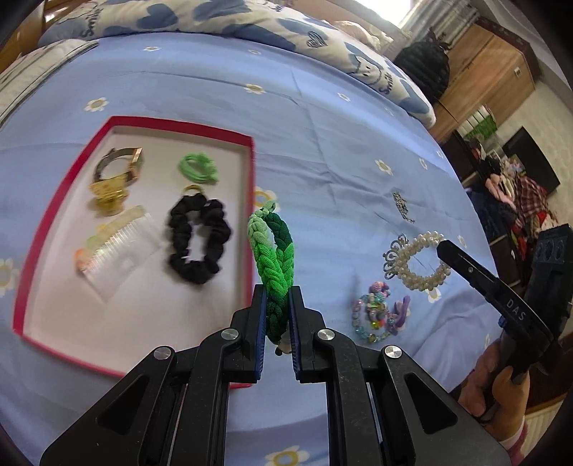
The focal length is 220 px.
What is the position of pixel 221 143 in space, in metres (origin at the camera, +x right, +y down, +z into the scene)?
(-0.075, -0.127, 0.279)

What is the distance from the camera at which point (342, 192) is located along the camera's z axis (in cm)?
33.2

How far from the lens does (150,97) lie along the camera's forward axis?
0.28 metres

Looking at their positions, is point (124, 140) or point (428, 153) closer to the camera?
point (124, 140)

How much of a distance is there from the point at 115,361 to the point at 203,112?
35.6 centimetres

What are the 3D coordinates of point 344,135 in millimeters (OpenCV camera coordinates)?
(150, -220, 435)

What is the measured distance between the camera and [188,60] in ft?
1.24

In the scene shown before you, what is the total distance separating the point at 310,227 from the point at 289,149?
144 mm

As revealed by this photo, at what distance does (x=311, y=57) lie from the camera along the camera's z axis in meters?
0.64

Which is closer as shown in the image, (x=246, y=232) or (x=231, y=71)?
(x=246, y=232)

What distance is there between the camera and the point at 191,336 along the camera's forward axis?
160mm

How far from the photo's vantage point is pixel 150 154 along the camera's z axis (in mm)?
233

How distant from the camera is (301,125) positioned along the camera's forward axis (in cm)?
38.5

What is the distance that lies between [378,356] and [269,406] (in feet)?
0.44

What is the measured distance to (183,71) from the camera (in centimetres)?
34.9

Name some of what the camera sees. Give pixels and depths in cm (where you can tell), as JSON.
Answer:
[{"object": "light green hair tie", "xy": [197, 168]}, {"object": "blue flowered sheet", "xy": [340, 143], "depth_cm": 40.8}, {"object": "black scrunchie", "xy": [197, 243], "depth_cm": 20.6}, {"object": "green braided hair tie", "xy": [274, 251]}, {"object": "watch", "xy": [118, 165], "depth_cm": 20.8}, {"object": "clear comb", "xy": [118, 247]}]

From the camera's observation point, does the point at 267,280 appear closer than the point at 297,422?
Yes

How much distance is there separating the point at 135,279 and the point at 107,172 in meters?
0.14
